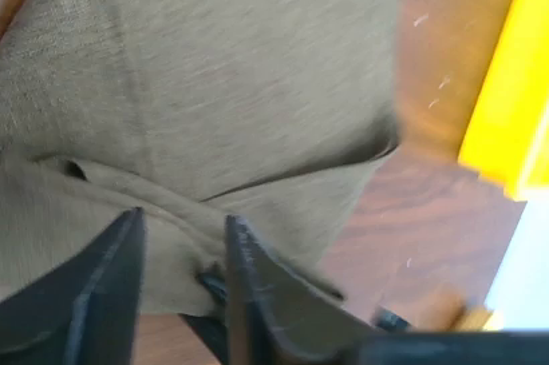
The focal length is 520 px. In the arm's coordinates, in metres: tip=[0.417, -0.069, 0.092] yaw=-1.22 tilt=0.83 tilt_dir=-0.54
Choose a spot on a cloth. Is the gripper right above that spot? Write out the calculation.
Cloth: pixel (190, 70)
Where the gripper would land: (58, 146)
Offset right in the image: about 0.066 m
Offset up in the image: about 0.021 m
Image right, in the arm's axes = (cos(yaw), sin(yaw)) = (cos(-1.22), sin(-1.22)) = (0.344, -0.939)
Image up, in the arm's axes = (-sin(yaw), cos(yaw)) = (0.939, 0.344)
Move = offset right * image right + offset up * image up = 0.066 * (0.344, -0.939) + 0.021 * (0.939, 0.344) = (0.042, -0.055) m
Target = tip + move = (0.417, -0.069) + (0.042, -0.055) = (0.459, -0.124) m
Length of the move = sqrt(0.042^2 + (-0.055)^2) = 0.069 m
Lined up (within 0.02 m)? 0.069 >= 0.02, so no
